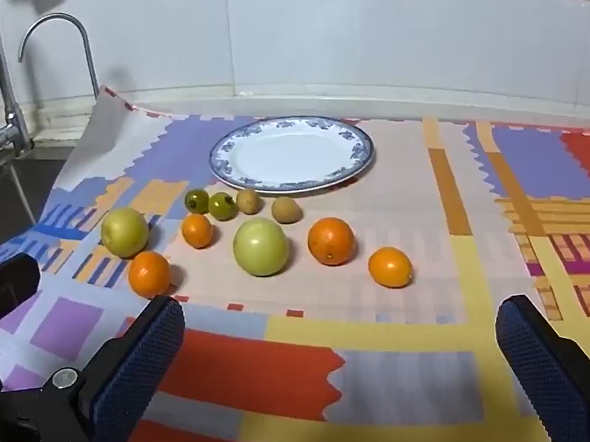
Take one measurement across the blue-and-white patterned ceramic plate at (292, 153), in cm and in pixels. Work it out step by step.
Actual size ≈ 21.5 cm
Edges: (210, 164), (372, 146)
Size in the image = sqrt((372 - 210)^2 + (164 - 146)^2) = 163 px
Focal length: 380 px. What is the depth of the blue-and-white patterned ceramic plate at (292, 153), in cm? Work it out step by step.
Depth = focal length * actual size / size in the image = 380 * 21.5 / 163 = 50.1 cm
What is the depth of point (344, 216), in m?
0.394
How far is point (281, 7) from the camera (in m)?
0.528
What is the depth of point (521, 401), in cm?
20.7
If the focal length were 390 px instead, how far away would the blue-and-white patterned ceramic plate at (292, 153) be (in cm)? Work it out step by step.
Depth = focal length * actual size / size in the image = 390 * 21.5 / 163 = 51.4 cm
